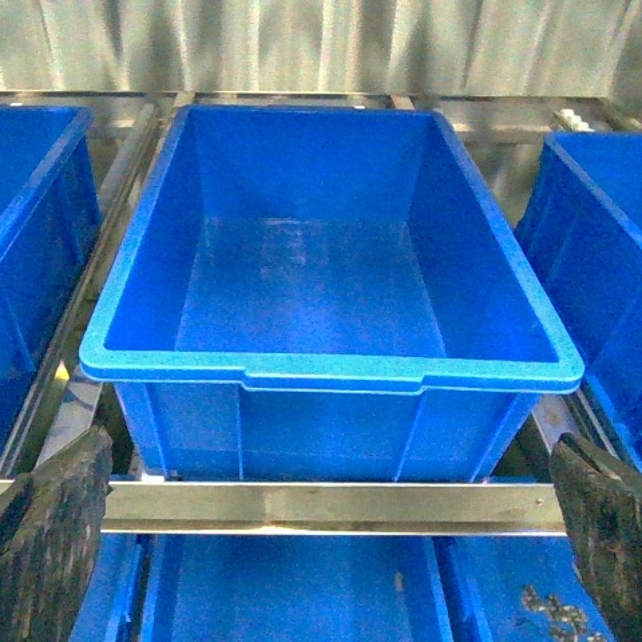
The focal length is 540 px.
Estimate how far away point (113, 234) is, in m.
0.712
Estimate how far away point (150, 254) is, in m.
0.532
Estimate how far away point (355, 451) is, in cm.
46.1
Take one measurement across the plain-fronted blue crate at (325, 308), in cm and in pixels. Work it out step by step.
Physical span: about 35.8 cm
Opposite edges: (104, 290), (544, 298)
Span in pixels = sqrt((544 - 104)^2 + (298 - 290)^2) = 440 px
